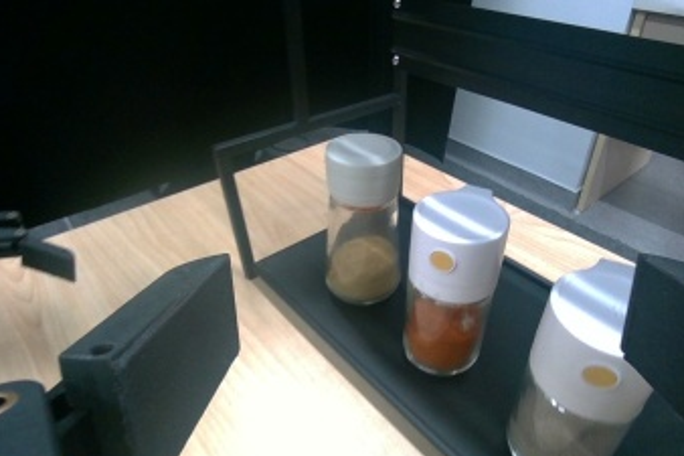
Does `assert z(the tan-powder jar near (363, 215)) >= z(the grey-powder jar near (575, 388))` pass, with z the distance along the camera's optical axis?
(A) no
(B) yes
(B)
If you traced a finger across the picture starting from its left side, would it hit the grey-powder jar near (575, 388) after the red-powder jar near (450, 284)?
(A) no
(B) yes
(B)
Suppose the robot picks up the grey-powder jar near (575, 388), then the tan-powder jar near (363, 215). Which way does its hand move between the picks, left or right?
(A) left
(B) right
(A)
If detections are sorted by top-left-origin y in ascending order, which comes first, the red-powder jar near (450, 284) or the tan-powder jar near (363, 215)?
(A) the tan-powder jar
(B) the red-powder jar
(A)
